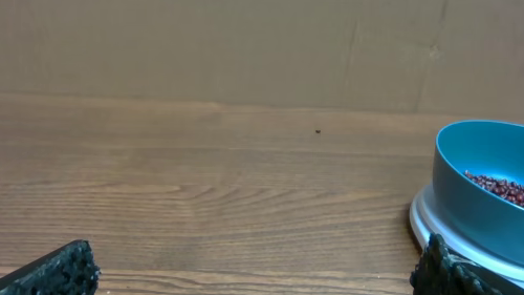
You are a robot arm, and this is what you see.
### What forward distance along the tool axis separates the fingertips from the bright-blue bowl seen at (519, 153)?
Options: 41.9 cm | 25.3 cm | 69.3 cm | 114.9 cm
25.3 cm

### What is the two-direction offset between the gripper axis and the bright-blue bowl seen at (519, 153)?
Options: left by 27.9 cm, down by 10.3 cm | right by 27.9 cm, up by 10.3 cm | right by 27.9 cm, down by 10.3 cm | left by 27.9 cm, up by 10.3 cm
right by 27.9 cm, down by 10.3 cm

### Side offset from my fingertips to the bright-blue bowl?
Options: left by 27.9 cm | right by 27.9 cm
right by 27.9 cm

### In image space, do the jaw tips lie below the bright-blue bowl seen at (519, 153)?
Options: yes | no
yes

